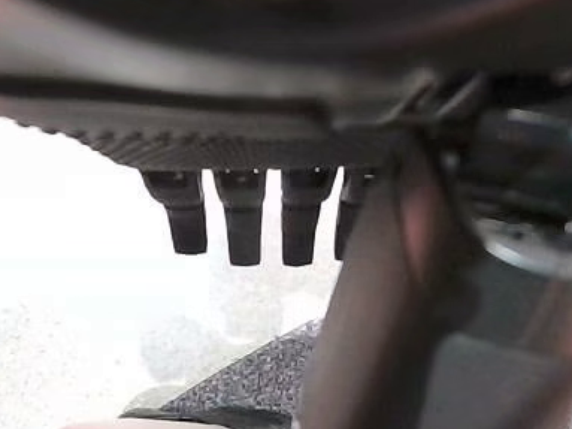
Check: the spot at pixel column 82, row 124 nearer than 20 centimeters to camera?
yes
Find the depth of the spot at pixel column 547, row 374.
about 6.0 centimeters
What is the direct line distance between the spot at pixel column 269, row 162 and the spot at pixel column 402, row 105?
about 3.1 centimeters
